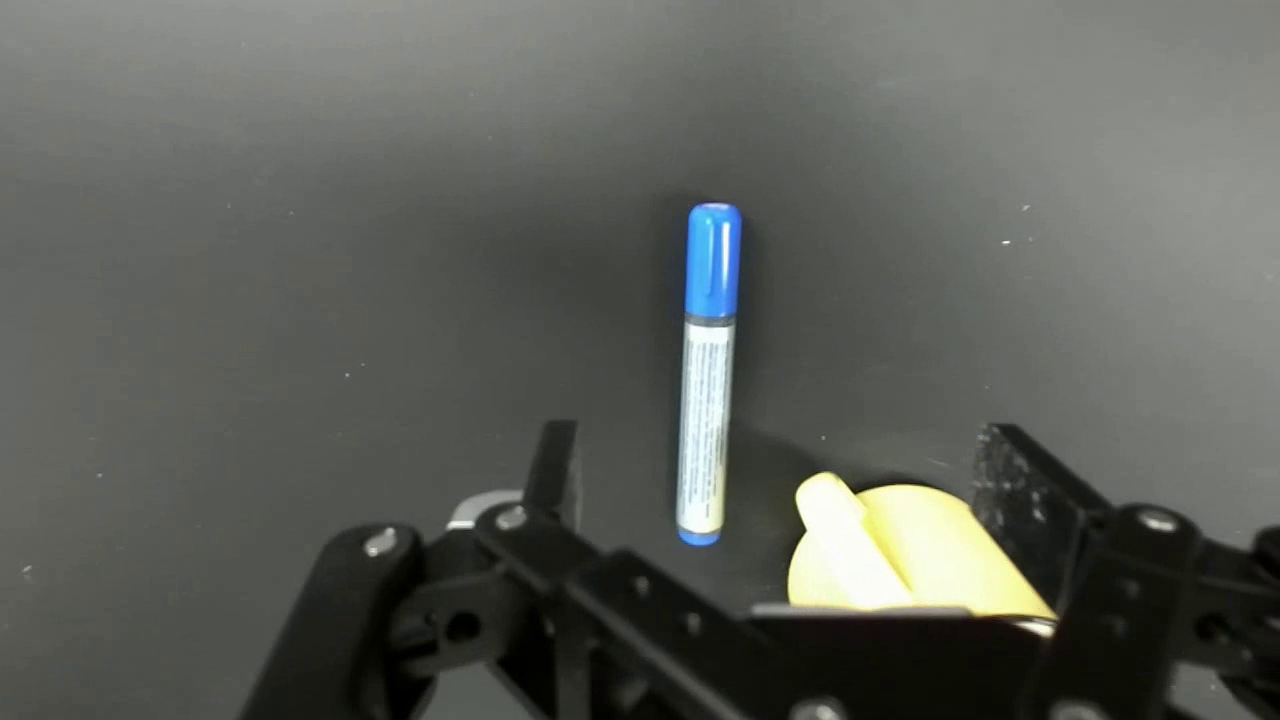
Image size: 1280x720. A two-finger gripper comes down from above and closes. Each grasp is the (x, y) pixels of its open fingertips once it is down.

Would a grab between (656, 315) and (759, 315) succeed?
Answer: Yes

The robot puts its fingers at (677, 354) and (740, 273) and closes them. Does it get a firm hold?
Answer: No

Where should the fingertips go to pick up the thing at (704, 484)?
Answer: [[653, 376], [756, 376]]

